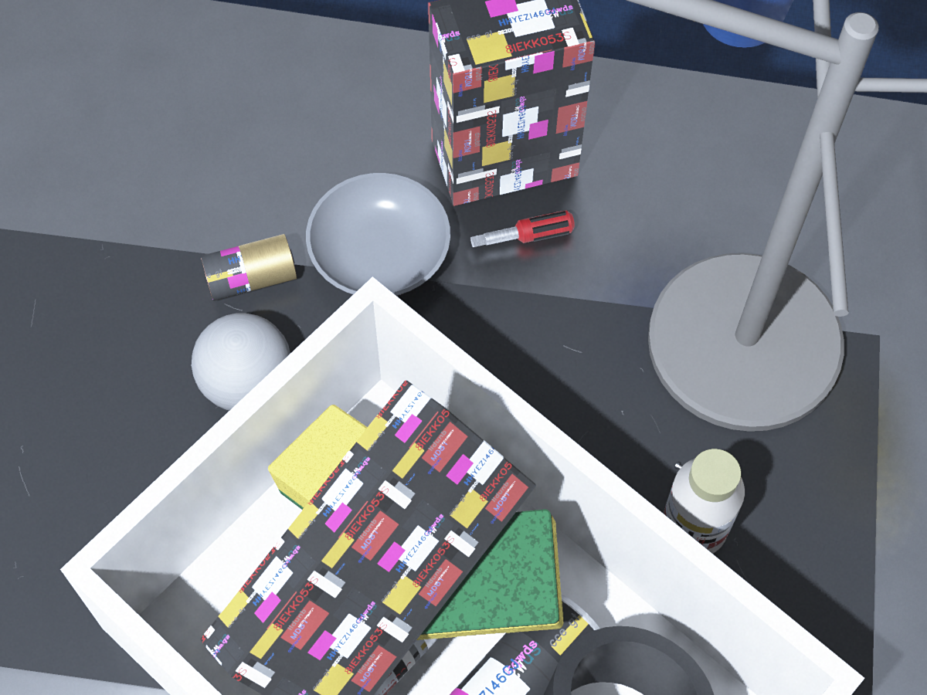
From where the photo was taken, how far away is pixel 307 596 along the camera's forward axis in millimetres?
832

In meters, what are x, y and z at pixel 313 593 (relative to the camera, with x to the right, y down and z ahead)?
(-0.079, 0.130, 0.833)

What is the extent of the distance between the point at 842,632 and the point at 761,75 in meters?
1.235

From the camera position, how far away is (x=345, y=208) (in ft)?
3.749

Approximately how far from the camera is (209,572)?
3.373 feet

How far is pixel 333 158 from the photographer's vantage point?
1177 mm

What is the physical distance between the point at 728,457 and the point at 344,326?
0.820 ft

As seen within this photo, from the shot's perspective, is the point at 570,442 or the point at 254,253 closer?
the point at 570,442

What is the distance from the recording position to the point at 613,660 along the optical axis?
938mm

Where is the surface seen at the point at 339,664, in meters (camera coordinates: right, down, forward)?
(-0.068, 0.173, 0.861)

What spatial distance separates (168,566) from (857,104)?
61.9 centimetres

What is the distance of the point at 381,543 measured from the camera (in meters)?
0.846

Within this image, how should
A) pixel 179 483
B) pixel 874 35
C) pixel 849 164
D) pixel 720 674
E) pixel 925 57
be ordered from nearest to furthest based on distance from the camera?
pixel 874 35
pixel 179 483
pixel 720 674
pixel 849 164
pixel 925 57

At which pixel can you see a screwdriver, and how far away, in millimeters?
(531, 229), 1131 millimeters

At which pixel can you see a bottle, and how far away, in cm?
(707, 497), 96.2 cm

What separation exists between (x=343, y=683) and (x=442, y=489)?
0.398 ft

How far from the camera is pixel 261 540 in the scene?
1.038 m

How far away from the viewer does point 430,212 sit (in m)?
1.135

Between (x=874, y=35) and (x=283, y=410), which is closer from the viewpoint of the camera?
(x=874, y=35)
